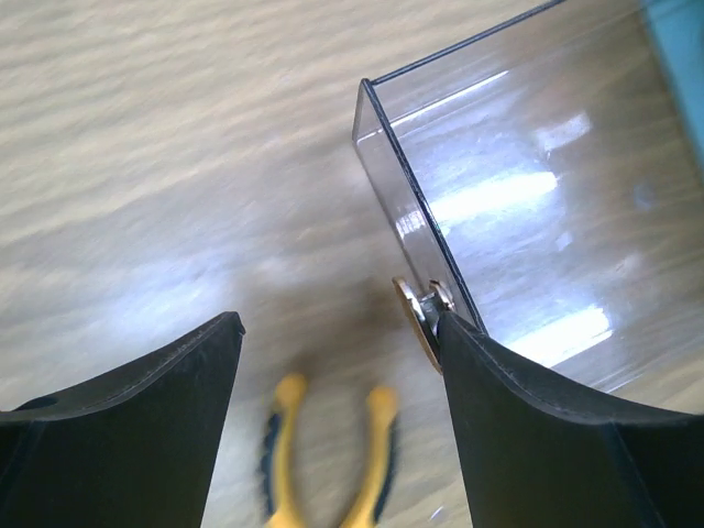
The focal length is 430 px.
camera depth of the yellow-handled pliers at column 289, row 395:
17.5 cm
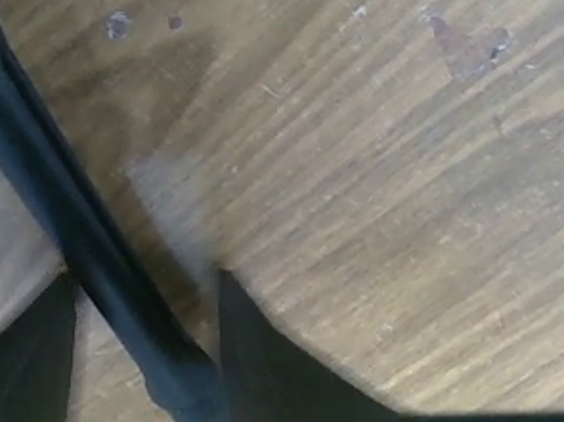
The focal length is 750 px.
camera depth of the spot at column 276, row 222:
14.6 cm
